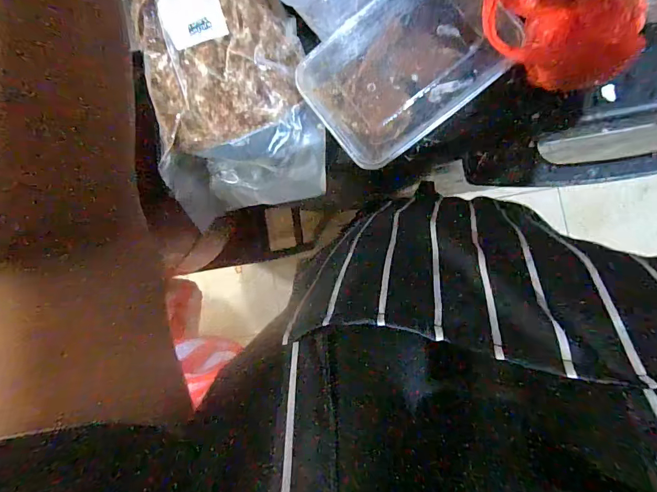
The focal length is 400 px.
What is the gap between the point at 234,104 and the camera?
355 mm

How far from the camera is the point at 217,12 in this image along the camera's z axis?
12.75 inches

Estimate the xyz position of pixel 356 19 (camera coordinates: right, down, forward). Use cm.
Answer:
(2.5, -19.8, 33.2)

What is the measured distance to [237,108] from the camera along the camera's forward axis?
35.7 cm

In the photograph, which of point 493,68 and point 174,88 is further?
point 174,88

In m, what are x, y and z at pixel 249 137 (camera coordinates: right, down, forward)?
(-0.076, -0.104, 0.376)

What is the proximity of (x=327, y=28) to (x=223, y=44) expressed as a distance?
9.2 cm

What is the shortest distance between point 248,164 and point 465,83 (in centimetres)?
21.4

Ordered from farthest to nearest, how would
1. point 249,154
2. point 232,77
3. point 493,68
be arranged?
1. point 249,154
2. point 232,77
3. point 493,68

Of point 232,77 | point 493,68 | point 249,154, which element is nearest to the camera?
point 493,68

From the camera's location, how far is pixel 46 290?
19.5cm

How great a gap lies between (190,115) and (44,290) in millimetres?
222

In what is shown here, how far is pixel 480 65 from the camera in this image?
311 millimetres

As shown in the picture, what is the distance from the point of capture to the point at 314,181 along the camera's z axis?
40.2cm

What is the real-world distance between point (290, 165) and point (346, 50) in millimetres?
121

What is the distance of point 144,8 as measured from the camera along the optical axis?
32.7 centimetres

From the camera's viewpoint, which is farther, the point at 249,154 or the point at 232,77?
the point at 249,154

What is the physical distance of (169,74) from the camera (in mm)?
351

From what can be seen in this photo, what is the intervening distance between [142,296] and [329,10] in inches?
10.68

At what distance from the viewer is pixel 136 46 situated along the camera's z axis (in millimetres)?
340

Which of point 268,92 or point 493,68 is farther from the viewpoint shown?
point 268,92

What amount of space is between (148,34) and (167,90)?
0.049m

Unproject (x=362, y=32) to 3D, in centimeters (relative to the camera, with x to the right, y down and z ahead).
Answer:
(3.0, -19.1, 34.0)
